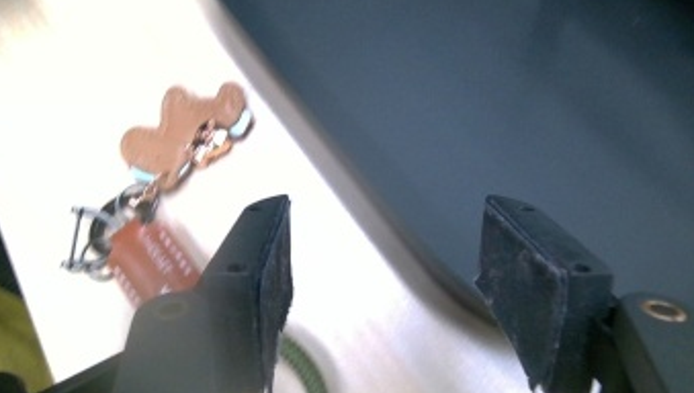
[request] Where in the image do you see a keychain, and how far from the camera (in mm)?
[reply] [156, 258], 170 mm
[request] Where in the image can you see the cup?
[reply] Can't see any cup
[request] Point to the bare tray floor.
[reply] [547, 89]
